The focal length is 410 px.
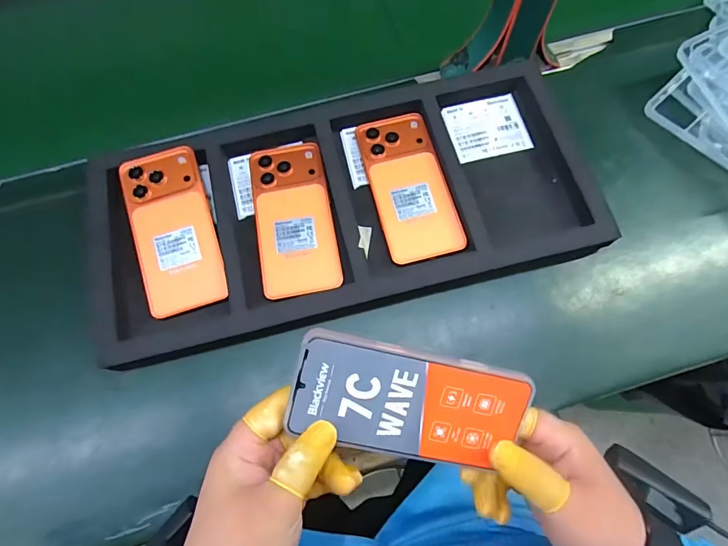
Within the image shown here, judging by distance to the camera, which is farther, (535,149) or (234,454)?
(535,149)

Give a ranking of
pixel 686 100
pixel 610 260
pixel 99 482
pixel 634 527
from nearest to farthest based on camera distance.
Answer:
pixel 634 527 → pixel 99 482 → pixel 610 260 → pixel 686 100

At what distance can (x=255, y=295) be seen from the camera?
385mm

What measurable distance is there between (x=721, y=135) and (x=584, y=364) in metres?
0.29

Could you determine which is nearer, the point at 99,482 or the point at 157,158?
the point at 99,482

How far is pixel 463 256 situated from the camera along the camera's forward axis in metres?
0.39

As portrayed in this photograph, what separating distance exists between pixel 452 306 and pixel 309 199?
17.7 cm

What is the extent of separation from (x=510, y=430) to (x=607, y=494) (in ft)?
0.24

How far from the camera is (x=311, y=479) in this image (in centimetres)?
26.2

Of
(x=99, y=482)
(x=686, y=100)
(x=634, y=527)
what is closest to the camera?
(x=634, y=527)

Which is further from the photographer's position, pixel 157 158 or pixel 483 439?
pixel 157 158

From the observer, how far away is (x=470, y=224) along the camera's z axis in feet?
1.31

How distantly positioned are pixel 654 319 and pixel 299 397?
1.135ft

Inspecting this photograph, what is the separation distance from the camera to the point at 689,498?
30.9 centimetres

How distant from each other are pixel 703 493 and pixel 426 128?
1.15m

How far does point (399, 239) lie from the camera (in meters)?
0.40

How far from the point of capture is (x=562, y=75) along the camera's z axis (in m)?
0.48

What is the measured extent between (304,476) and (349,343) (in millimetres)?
88

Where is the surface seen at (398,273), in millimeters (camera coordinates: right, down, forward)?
(33, 1, 391)

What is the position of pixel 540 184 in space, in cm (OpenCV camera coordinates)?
(18.3, -9.2, 42.7)

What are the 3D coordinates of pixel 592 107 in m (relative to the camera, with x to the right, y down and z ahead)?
(0.259, -0.187, 0.466)

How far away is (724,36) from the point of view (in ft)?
1.42

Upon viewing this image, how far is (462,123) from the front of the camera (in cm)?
45.0
